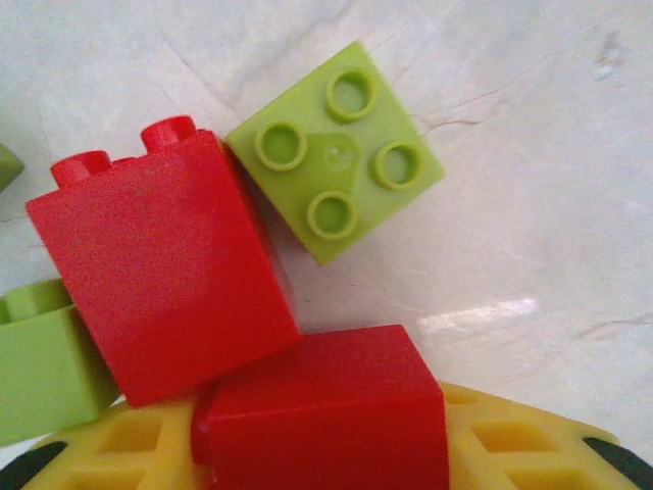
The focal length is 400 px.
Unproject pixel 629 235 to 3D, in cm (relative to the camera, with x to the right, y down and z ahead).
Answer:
(8.4, -0.3, 10.7)

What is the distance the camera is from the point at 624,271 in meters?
0.109

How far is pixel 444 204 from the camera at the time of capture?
0.101 meters

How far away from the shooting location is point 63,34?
0.282 ft

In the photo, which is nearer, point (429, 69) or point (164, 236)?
point (164, 236)

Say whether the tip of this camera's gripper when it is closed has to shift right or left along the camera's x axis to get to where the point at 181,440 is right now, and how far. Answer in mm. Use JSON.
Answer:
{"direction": "left", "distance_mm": 23}

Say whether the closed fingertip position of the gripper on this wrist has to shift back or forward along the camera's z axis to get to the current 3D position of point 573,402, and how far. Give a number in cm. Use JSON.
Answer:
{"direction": "forward", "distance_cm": 2.0}

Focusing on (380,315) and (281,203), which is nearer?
(281,203)

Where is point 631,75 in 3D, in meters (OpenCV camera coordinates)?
(0.079, -0.044, 0.101)

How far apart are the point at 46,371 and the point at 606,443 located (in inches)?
3.53

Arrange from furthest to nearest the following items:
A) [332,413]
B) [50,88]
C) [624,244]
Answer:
[624,244] → [50,88] → [332,413]

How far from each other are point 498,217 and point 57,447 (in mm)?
104

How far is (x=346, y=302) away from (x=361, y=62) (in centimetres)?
5.5

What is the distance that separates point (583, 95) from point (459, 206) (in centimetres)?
4.2

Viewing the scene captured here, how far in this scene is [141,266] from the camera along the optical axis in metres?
0.064

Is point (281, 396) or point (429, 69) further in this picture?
point (429, 69)

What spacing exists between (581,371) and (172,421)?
108mm

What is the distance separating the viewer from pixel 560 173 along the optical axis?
103mm

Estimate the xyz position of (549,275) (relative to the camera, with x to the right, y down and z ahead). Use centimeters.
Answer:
(6.1, 0.8, 10.7)

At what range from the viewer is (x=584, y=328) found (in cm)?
11.0

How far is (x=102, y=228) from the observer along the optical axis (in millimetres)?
62

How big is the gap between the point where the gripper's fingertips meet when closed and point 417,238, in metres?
0.045

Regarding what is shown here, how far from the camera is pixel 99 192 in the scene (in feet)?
0.202

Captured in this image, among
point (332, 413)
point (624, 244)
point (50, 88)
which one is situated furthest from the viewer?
point (624, 244)

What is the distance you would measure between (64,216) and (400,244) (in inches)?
2.82

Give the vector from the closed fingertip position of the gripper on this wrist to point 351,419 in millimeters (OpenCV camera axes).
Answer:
(4, -8, -30)

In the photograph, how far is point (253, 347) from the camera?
68 millimetres
